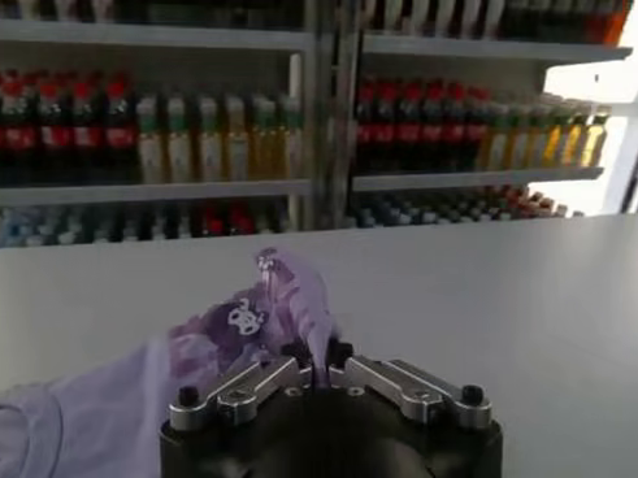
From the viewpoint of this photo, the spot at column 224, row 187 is 1.068 m away.
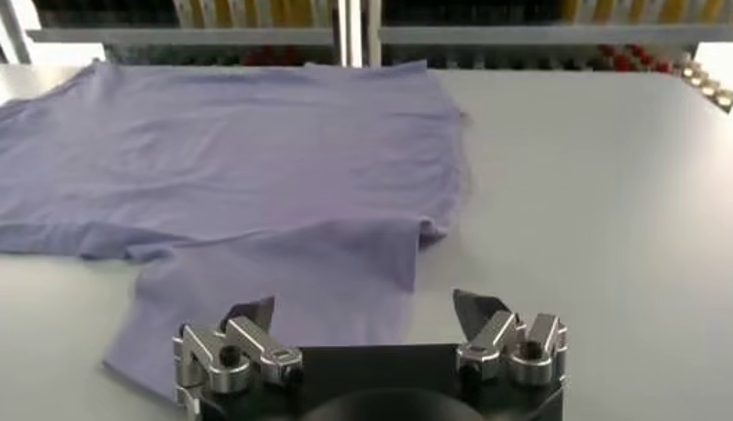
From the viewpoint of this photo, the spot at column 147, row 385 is 0.252 m away.
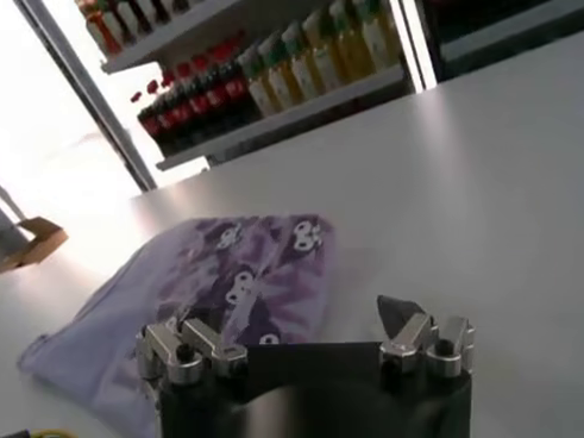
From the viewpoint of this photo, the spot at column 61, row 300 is 0.521 m away.
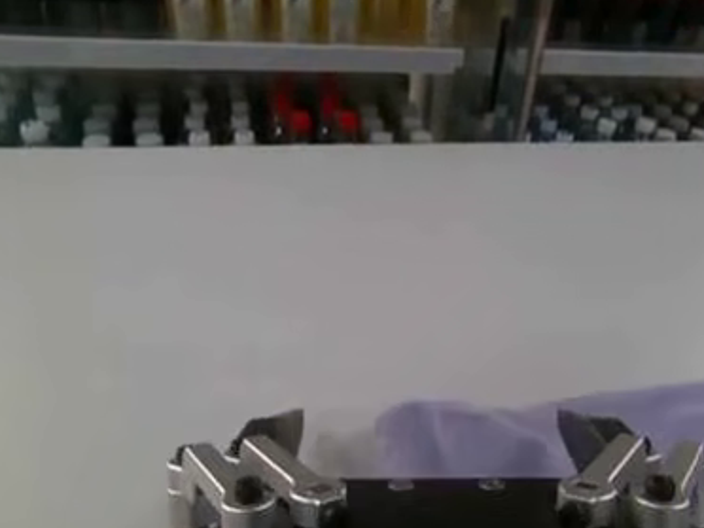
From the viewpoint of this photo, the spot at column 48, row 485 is 0.208 m away.
